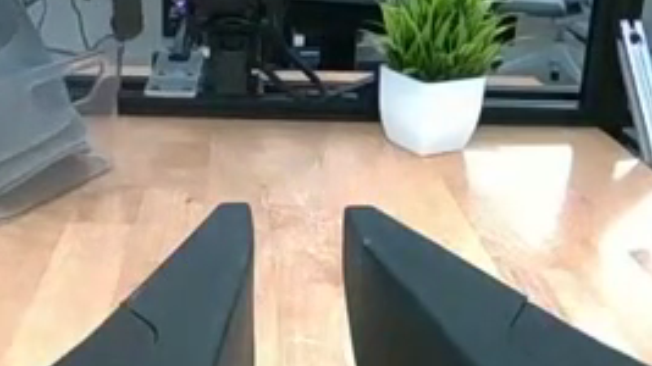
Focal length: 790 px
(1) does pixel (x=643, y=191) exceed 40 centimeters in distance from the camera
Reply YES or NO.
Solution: YES
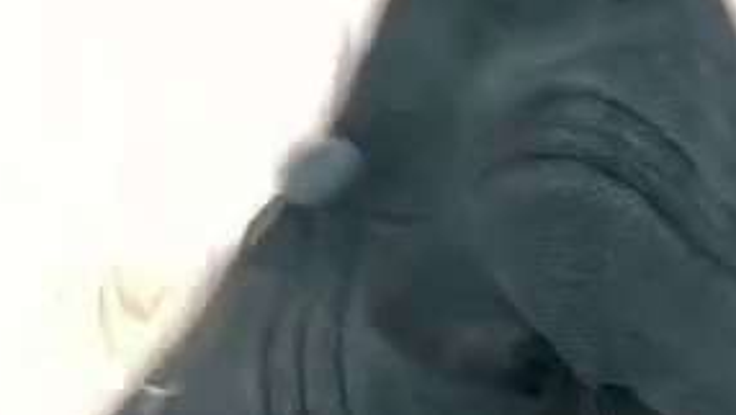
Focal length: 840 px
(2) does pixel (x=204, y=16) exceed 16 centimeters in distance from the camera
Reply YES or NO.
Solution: YES
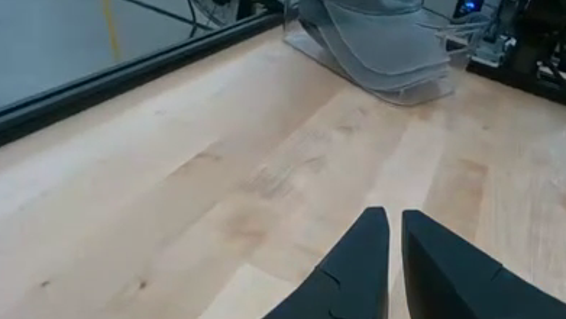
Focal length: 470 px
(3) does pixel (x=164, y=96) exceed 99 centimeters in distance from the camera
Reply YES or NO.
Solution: NO
